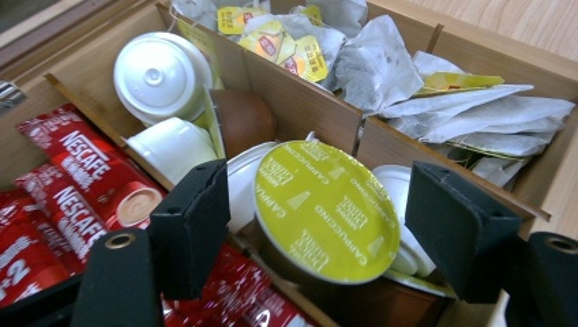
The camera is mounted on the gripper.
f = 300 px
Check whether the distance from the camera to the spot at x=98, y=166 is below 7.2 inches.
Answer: Yes
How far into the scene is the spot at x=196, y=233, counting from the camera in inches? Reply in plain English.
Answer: The distance between the lens and the spot at x=196, y=233 is 2.5 inches.
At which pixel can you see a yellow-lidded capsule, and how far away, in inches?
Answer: x=326, y=211, 3.5 inches
